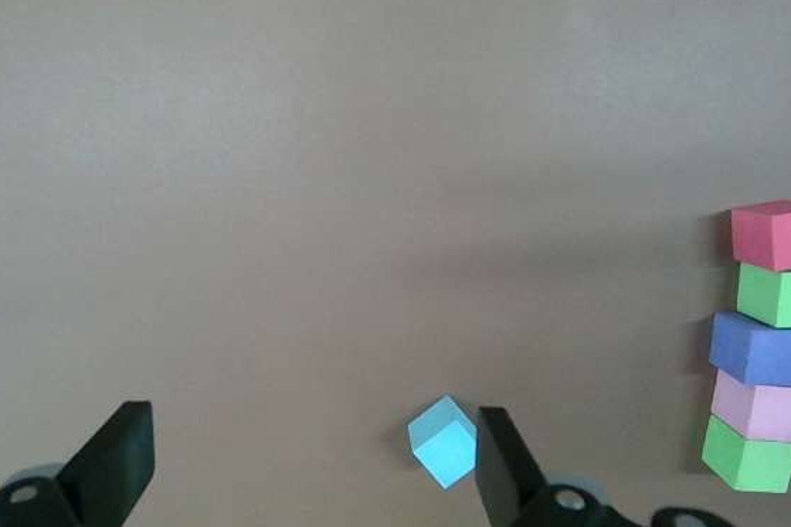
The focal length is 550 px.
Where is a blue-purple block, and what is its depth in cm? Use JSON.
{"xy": [760, 354], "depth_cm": 57.6}
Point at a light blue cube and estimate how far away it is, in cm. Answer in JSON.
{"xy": [441, 432], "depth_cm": 59.8}
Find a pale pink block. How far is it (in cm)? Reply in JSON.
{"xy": [763, 412], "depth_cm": 58.5}
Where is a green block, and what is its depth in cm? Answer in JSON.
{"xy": [750, 465], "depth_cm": 59.9}
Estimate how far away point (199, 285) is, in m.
0.63
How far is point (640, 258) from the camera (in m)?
0.62
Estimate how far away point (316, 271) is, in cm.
62.9
